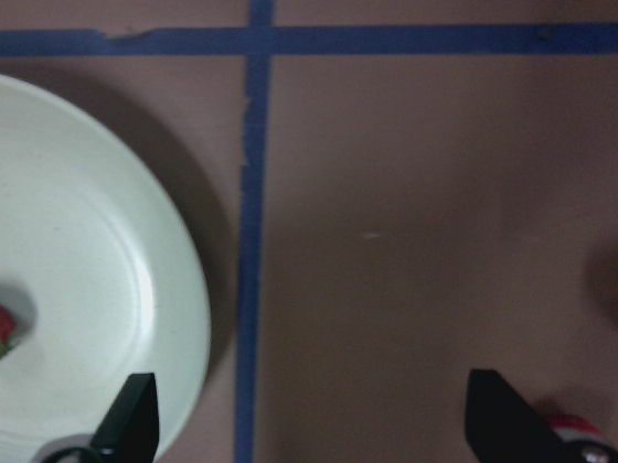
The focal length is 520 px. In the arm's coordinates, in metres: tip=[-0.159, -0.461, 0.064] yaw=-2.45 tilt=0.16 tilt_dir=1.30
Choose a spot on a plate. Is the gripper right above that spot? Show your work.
Plate: at (38, 212)
Going straight down, the gripper lands at: (323, 307)
Offset right in the image ≈ -0.124 m
Offset up in the image ≈ 0.042 m
Image right, in the arm's axes = (cos(yaw), sin(yaw)) = (cos(-2.45), sin(-2.45)) = (-0.770, -0.638)
Image up, in the arm's axes = (-sin(yaw), cos(yaw)) = (0.638, -0.770)
Move = offset right · image right + offset up · image up = -0.124 · (-0.770, -0.638) + 0.042 · (0.638, -0.770) = (0.122, 0.047) m
Goal = tip + move = (-0.159, -0.461) + (0.122, 0.047) = (-0.037, -0.414) m
Length of the move = √(0.122² + 0.047²) = 0.131 m
Lined up (within 0.02 m)? 0.131 ≥ 0.02, so no
